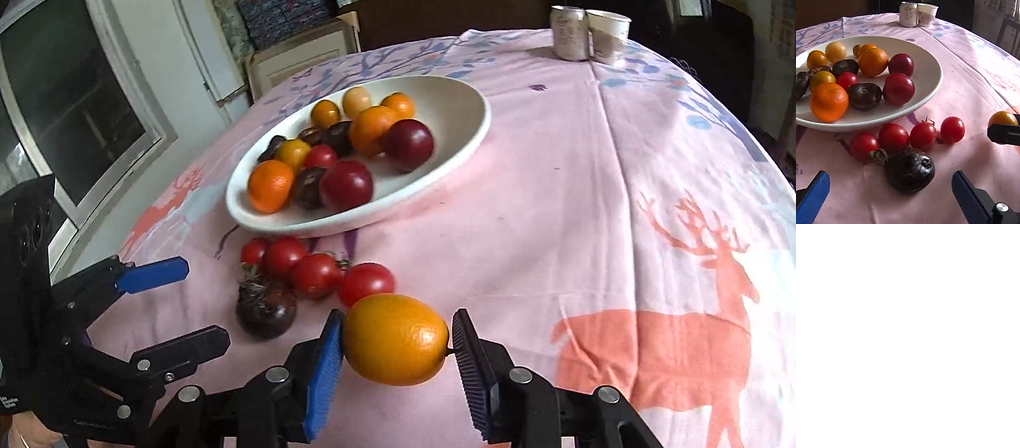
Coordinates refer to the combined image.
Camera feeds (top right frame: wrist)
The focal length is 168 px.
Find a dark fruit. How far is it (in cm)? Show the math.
Position in the image: (910, 170)
Edges: (887, 180), (933, 162)
Span in the image = √((933 - 887)² + (180 - 162)²) = 49 px
Actual span ≈ 4.2 cm
Depth = focal length × actual span / span in the image = 168 × 4.2 / 49 = 14.4 cm
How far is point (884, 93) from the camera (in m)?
0.195
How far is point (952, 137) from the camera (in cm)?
16.9
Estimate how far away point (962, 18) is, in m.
1.214
